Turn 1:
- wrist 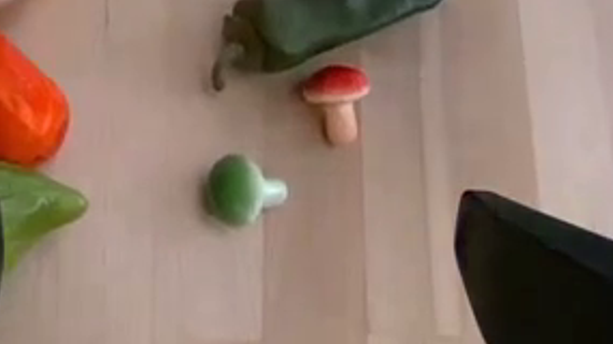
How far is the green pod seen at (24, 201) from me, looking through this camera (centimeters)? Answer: 23.3 centimeters.
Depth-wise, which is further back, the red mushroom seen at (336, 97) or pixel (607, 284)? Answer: The red mushroom seen at (336, 97).
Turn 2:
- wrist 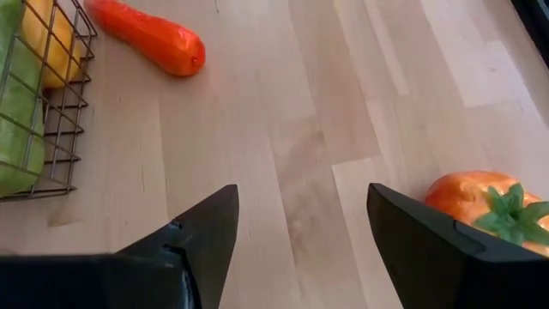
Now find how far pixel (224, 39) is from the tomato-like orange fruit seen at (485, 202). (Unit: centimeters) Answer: 25.9 centimeters.
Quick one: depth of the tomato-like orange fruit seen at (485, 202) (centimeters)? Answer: 17.8 centimeters.
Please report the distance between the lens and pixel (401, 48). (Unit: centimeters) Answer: 28.4 centimeters.
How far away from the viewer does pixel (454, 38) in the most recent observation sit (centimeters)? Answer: 29.0 centimeters.
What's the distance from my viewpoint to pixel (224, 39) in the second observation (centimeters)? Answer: 28.0 centimeters.
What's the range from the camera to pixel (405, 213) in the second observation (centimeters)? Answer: 7.9 centimeters.
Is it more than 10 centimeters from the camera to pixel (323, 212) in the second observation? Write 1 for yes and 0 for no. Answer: 1
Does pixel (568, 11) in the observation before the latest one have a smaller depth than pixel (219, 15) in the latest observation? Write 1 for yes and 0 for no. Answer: 0
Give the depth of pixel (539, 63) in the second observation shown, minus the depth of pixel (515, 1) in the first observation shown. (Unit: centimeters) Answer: -11.4 centimeters.
